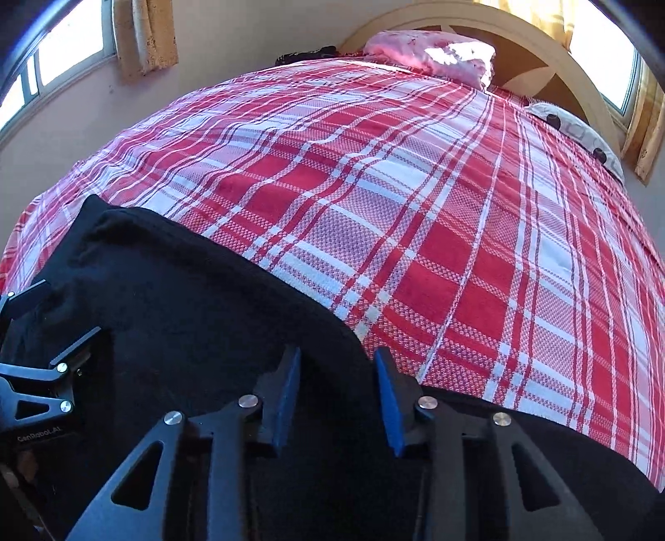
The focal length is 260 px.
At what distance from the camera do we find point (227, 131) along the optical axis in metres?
0.25

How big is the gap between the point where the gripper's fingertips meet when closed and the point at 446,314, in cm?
6.4

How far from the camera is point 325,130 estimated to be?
0.24m

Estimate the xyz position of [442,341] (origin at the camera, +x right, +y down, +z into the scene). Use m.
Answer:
(0.056, 0.029, 0.124)

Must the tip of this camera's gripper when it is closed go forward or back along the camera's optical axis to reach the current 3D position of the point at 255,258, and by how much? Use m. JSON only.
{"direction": "forward", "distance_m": 0.022}

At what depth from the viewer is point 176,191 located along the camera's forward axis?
0.620ft

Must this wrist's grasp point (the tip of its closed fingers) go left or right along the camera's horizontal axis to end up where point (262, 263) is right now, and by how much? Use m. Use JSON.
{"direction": "left", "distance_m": 0.045}

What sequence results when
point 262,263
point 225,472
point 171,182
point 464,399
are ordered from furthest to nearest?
point 171,182, point 262,263, point 464,399, point 225,472

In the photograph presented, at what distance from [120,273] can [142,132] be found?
0.35 m

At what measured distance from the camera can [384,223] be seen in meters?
0.17

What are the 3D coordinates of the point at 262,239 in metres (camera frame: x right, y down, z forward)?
(-0.047, -0.031, 0.159)

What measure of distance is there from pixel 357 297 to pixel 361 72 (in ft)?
2.48

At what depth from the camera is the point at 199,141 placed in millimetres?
245

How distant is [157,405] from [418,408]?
13.3 centimetres

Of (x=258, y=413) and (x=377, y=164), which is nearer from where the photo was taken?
(x=258, y=413)

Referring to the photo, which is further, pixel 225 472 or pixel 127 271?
pixel 127 271

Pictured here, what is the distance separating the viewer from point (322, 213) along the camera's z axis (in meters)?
0.17

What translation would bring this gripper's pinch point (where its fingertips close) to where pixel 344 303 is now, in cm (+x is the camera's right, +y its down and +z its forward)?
(0.4, -2.8, 0.7)

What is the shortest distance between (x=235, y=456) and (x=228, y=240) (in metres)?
0.14

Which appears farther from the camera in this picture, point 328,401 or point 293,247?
point 293,247

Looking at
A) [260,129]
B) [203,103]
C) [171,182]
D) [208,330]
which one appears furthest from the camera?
[203,103]

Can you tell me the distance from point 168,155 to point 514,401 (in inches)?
15.36

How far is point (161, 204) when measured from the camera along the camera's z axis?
18.0cm

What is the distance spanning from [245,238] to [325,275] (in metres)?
0.06

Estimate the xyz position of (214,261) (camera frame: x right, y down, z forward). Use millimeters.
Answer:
(-73, -15, 142)

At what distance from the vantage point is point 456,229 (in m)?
0.17

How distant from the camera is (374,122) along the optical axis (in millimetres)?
256
